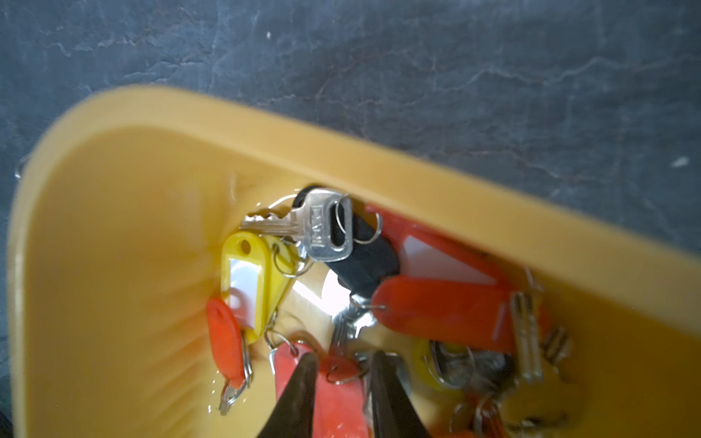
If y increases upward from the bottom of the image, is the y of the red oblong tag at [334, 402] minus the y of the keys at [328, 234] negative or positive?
Negative.
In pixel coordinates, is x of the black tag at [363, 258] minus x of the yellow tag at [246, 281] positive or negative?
Positive.
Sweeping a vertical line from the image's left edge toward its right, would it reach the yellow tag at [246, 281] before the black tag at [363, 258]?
Yes.
